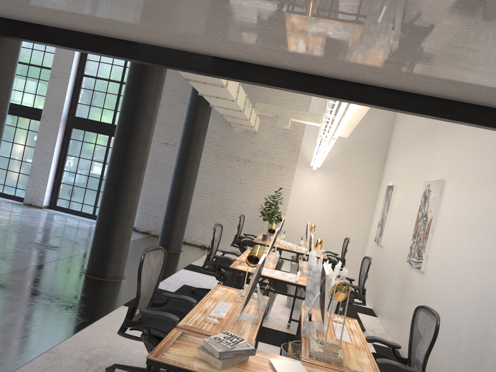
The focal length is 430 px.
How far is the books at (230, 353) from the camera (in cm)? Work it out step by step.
Endpoints: (202, 345), (255, 353)
Real size ≈ 31.3 cm
Size in the image = √((255 − 202)² + (353 − 345)²) = 54 px
Distance = focal length × real size / size in the image = 430 × 31.3 / 54 = 249.2 cm
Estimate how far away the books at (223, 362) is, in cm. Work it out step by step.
Endpoints: (196, 348), (248, 359)
Real size ≈ 31.0 cm
Size in the image = √((248 − 196)² + (359 − 348)²) = 53 px
Distance = focal length × real size / size in the image = 430 × 31.0 / 53 = 251.5 cm
